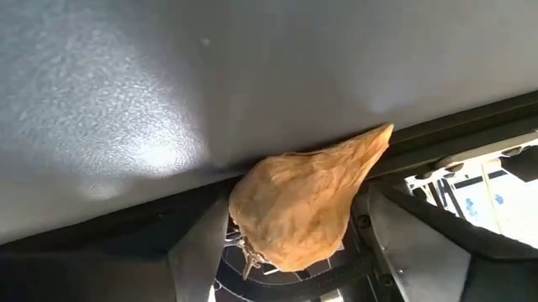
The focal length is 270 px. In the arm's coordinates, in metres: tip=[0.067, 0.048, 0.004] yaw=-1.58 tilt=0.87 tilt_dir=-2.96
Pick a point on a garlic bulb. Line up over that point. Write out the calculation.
Garlic bulb: pixel (293, 205)
Going straight down, the gripper lands at: (296, 197)
Offset right in the image ≈ -0.003 m
Offset up in the image ≈ 0.012 m, ignoring height (the point only appears below the landing spot because of the viewpoint)
Image right, in the arm's axes = (cos(yaw), sin(yaw)) = (cos(-1.58), sin(-1.58)) = (-0.009, -1.000)
Image up, in the arm's axes = (-sin(yaw), cos(yaw)) = (1.000, -0.009)
Move = offset right × image right + offset up × image up = -0.003 × (-0.009, -1.000) + 0.012 × (1.000, -0.009) = (0.012, 0.003) m
Goal = tip + move = (0.067, 0.048) + (0.012, 0.003) = (0.079, 0.051) m
Length of the move = √(0.012² + 0.003²) = 0.012 m
Lined up before moving (within 0.02 m)? 0.012 < 0.02, so yes
